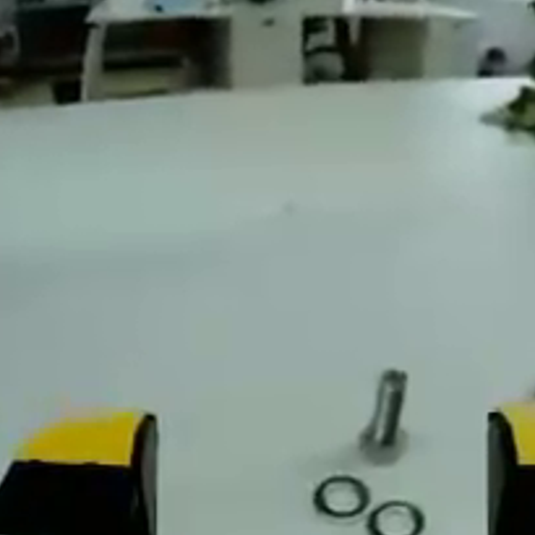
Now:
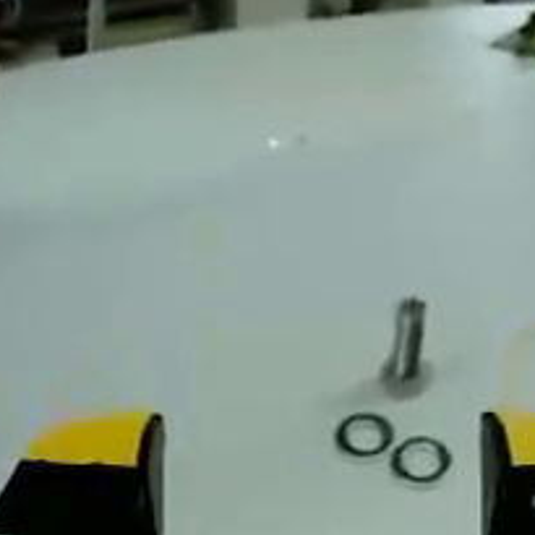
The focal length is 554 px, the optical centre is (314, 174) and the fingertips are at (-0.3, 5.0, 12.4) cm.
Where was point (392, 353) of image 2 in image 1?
[372, 420]
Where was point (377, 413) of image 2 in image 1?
[354, 477]
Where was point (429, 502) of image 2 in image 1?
out of view
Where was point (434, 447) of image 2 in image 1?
[409, 510]
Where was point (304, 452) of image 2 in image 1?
[284, 509]
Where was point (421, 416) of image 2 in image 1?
[398, 481]
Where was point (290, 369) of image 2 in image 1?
[272, 429]
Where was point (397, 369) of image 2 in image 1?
[376, 435]
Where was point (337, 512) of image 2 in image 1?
out of view
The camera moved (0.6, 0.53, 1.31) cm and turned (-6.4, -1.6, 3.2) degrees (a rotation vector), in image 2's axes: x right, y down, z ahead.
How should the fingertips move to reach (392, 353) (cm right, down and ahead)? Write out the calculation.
Match in image 1: (372, 420)
Lens distortion: too large to triangulate
Estimated depth ≈ 34.1 cm
Right of the camera ≈ 5.0 cm
Down from the camera ≈ 11.5 cm
Offset = (right, down, depth) − fingertips = (5.0, 11.5, 34.1) − (-0.3, 5.0, 12.4) = (5.3, 6.5, 21.7) cm
Between the fingers? no
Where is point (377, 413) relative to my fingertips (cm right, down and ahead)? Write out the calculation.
Match in image 1: (354, 477)
Lens distortion: too large to triangulate
Estimated depth ≈ 31.9 cm
Right of the camera ≈ 3.9 cm
Down from the camera ≈ 14.8 cm
Offset = (right, down, depth) − fingertips = (3.9, 14.8, 31.9) − (-0.3, 5.0, 12.4) = (4.2, 9.8, 19.5) cm
Between the fingers? no
